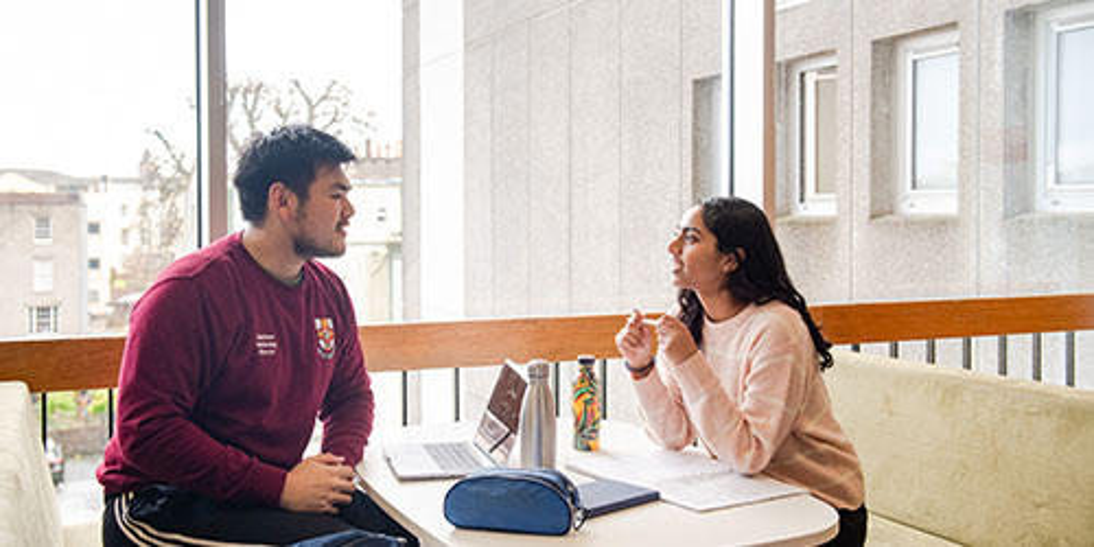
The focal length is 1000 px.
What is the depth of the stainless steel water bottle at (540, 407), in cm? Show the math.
Edge pixels: (538, 359), (537, 468)
Actual size ≈ 21.4 cm
Apparent size = sqrt((538 - 537)^2 + (468 - 359)^2) = 109 px
Distance = focal length * actual size / apparent size = 1000 * 21.4 / 109 = 196.3 cm
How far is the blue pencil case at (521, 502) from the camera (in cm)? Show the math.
Edge pixels: (442, 502), (581, 502)
Actual size ≈ 22.0 cm
Apparent size = 581 - 442 = 139 px
Distance = focal length * actual size / apparent size = 1000 * 22.0 / 139 = 158.3 cm
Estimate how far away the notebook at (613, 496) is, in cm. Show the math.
Edge pixels: (582, 513), (659, 492)
Actual size ≈ 13.8 cm
Apparent size = sqrt((659 - 582)^2 + (513 - 492)^2) = 80 px
Distance = focal length * actual size / apparent size = 1000 * 13.8 / 80 = 172.5 cm
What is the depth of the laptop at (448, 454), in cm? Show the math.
Edge pixels: (390, 471), (527, 376)
Actual size ≈ 33.9 cm
Apparent size = sqrt((527 - 390)^2 + (471 - 376)^2) = 167 px
Distance = focal length * actual size / apparent size = 1000 * 33.9 / 167 = 203.0 cm
